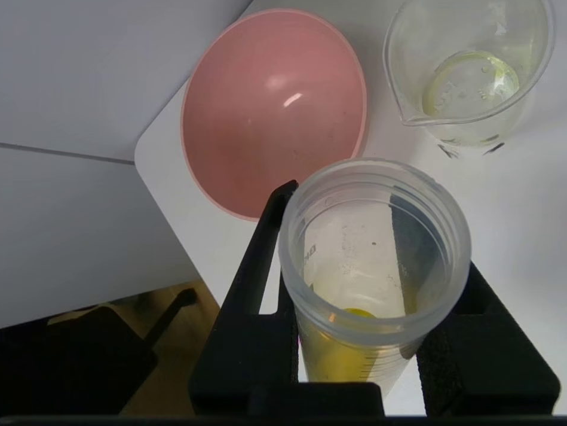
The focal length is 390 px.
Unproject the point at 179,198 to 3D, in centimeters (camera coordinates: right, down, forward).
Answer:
(-11.1, -1.5, 42.6)

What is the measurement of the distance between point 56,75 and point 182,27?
0.359ft

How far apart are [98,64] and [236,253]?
0.669 ft

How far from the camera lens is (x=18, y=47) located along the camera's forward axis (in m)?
0.280

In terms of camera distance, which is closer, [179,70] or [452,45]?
[452,45]

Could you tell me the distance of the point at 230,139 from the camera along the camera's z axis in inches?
13.22

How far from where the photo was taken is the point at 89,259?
59.1cm

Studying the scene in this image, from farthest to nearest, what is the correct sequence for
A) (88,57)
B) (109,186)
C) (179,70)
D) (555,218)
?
1. (109,186)
2. (179,70)
3. (88,57)
4. (555,218)

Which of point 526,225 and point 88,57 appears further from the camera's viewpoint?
point 88,57

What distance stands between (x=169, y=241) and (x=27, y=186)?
330 mm

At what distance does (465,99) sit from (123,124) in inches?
12.70

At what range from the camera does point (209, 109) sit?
0.321m

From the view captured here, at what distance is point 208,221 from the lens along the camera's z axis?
408 mm

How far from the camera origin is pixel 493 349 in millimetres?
68

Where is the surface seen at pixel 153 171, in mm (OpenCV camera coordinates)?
(-142, -46, 435)

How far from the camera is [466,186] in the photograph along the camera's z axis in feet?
0.921

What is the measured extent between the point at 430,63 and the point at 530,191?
12.0 centimetres

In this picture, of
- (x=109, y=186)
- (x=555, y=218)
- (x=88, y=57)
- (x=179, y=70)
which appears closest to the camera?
(x=555, y=218)

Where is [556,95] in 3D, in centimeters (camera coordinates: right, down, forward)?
(19.3, -8.3, 25.4)

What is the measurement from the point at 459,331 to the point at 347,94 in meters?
0.255

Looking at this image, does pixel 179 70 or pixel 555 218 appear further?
pixel 179 70

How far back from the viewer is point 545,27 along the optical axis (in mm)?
257

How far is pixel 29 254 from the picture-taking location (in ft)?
1.590
